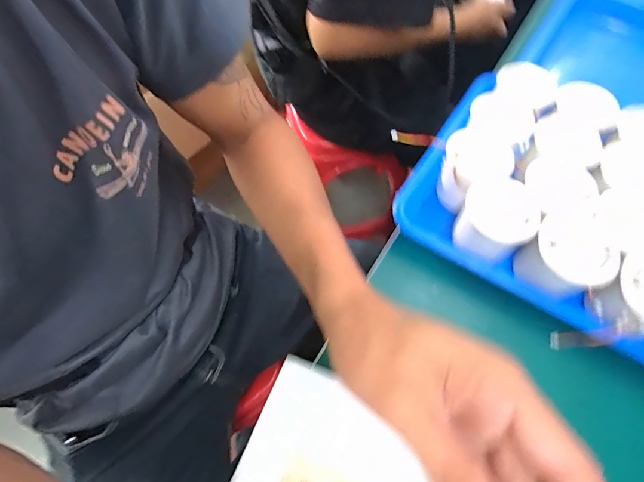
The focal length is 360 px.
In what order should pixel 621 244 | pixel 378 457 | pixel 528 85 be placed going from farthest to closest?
pixel 528 85
pixel 621 244
pixel 378 457

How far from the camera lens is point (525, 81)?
0.382 meters

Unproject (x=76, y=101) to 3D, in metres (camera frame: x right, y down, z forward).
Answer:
(-0.136, -0.077, 0.201)

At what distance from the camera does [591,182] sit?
310mm

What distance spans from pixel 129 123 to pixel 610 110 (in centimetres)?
42.1

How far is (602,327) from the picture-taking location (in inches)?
11.06

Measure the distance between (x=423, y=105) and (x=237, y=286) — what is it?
47.2cm

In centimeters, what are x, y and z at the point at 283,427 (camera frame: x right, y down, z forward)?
(-2.6, 12.6, 24.5)

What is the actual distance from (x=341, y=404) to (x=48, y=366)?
0.256 meters

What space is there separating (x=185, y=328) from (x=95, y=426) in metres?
0.137

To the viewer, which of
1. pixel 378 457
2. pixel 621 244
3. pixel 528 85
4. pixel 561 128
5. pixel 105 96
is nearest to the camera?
pixel 105 96

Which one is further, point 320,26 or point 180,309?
point 320,26

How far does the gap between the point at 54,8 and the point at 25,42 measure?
0.021 meters

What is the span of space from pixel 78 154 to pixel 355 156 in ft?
2.047

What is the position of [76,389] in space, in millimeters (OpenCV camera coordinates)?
(-246, 149, 365)

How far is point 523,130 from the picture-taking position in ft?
1.115

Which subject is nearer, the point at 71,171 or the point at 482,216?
the point at 71,171

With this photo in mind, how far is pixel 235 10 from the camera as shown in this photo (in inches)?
9.53

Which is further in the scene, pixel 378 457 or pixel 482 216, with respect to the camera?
pixel 482 216

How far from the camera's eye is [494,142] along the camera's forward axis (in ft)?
1.093

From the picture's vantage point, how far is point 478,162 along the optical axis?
0.320 meters

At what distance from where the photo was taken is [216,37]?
0.811 ft

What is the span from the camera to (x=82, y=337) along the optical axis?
0.319m
